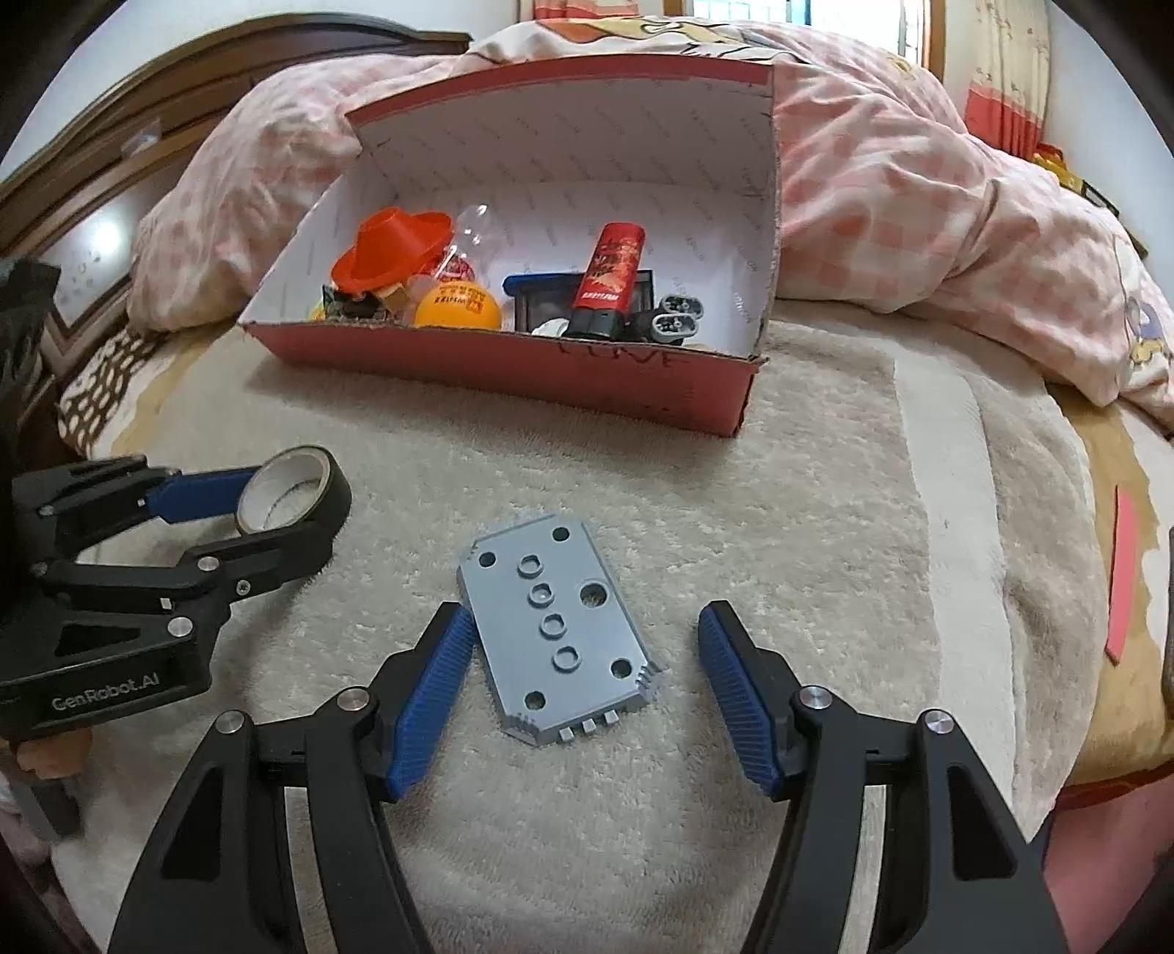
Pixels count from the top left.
[INFO] the grey perforated plate - width (centimetres): 4.0
